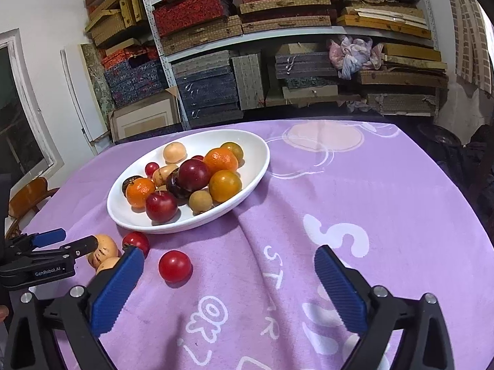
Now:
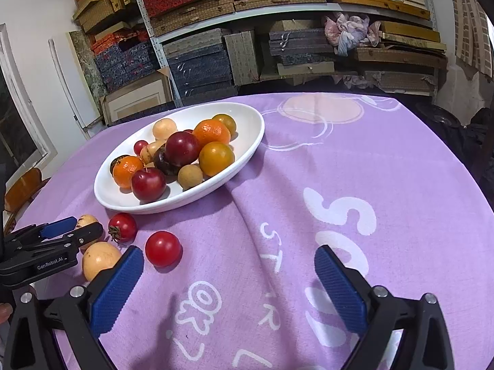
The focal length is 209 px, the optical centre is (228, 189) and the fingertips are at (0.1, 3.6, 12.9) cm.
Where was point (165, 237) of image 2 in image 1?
[178, 256]
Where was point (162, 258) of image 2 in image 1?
[174, 275]
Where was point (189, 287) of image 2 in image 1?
[199, 300]
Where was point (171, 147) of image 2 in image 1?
[183, 174]
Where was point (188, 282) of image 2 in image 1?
[198, 297]
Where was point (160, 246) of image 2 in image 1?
[173, 264]
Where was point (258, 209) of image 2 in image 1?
[262, 233]
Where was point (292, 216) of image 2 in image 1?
[293, 239]
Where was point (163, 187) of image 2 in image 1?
[175, 210]
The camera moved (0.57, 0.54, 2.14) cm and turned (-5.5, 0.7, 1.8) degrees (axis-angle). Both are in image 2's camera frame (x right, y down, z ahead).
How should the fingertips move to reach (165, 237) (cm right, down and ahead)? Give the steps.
Match in image 1: (178, 256)
Lens distortion: small
With the camera's turn undone = (178, 256) rotated by (5.5, -0.7, -1.8) degrees = (178, 236)
Disparity in x = 178 - 165 = 13 px
Pixels from centre = 178 - 228 = -50 px
Depth = (focal length * move right - pixels from centre * move ahead) / disparity = (209 * 0.57 - (-50) * 2.14) / 13 = (119.13 - (-107)) / 13 = 226.13 / 13 = 17.4 cm
Right of the camera ≈ -5.6 cm
Down from the camera ≈ 4.2 cm
Offset = (right, down, depth) - fingertips = (-5.6, 4.2, 17.4) - (0.1, 3.6, 12.9) = (-5.7, 0.6, 4.5) cm
Between the fingers? no
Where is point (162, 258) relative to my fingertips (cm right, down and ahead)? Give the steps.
Match in image 1: (174, 275)
Lens distortion: too large to triangulate
Estimated depth ≈ 16.1 cm
Right of the camera ≈ -5.6 cm
Down from the camera ≈ 5.8 cm
Offset = (right, down, depth) - fingertips = (-5.6, 5.8, 16.1) - (0.1, 3.6, 12.9) = (-5.7, 2.2, 3.2) cm
Between the fingers? no
